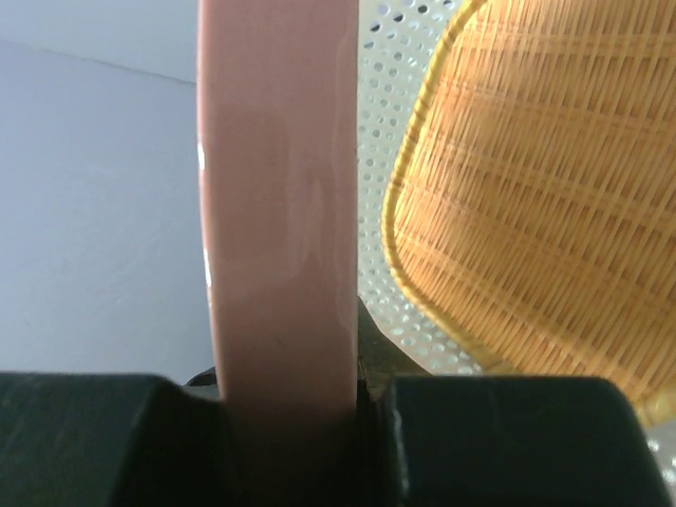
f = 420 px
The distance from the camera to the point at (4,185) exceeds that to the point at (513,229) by 15 inches.
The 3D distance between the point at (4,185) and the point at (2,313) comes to 8 inches.
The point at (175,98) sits 27 inches from the camera.
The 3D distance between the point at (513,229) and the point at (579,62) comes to 3 inches.
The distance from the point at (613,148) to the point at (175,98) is 27 inches.
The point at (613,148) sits 7 inches from the camera.
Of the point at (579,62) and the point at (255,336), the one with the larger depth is the point at (579,62).
